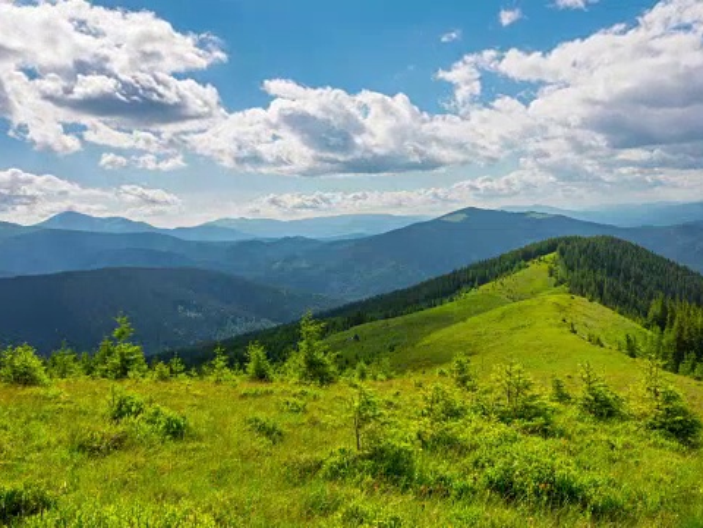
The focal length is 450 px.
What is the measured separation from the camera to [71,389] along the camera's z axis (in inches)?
893

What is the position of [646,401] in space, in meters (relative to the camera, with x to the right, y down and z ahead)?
(13.56, 6.33, 19.88)

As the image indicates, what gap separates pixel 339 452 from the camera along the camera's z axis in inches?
463

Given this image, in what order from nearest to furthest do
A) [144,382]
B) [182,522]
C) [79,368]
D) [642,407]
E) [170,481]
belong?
[182,522], [170,481], [642,407], [144,382], [79,368]

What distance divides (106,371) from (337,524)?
41.5 m

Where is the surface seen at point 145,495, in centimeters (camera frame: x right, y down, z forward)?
(-373, 424, 859)

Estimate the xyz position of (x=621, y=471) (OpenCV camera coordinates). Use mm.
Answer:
(8047, 6189, 12927)

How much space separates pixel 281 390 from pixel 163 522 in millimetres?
20339

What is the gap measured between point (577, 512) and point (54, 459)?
11649 millimetres

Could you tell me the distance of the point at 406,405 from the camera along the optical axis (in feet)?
67.0

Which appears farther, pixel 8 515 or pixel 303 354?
pixel 303 354

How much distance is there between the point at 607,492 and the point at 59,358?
78533mm

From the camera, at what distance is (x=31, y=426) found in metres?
13.7

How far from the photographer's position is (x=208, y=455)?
1187 cm

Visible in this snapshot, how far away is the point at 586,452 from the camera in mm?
14519

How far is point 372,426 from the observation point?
42.9 ft

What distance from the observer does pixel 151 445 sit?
12578mm

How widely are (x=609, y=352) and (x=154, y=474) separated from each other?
79.9 m

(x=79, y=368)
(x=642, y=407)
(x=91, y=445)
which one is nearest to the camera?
(x=91, y=445)

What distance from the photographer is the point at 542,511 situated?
8990mm

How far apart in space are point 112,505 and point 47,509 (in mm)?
1210

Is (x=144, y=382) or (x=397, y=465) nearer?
(x=397, y=465)
